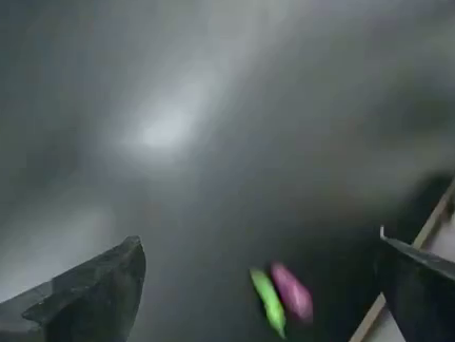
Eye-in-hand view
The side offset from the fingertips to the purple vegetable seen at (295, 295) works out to 47 mm to the right.
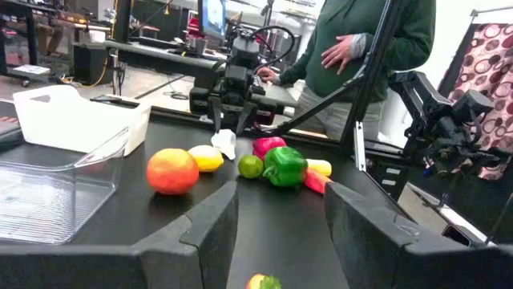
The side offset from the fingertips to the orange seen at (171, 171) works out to 135 mm to the left.
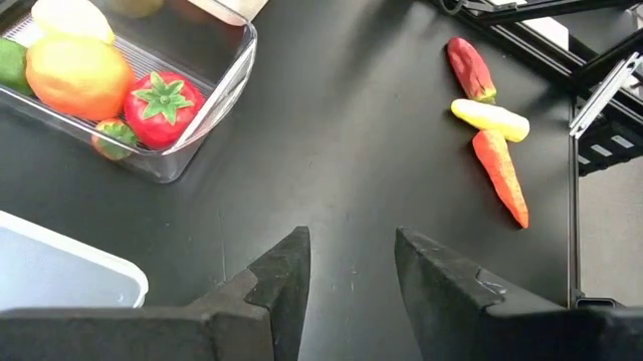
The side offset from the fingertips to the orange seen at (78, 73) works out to 206 mm to the left.
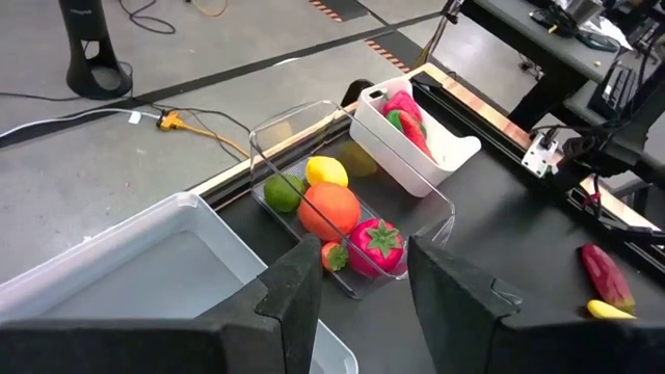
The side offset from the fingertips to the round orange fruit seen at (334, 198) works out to 13 mm to the left.
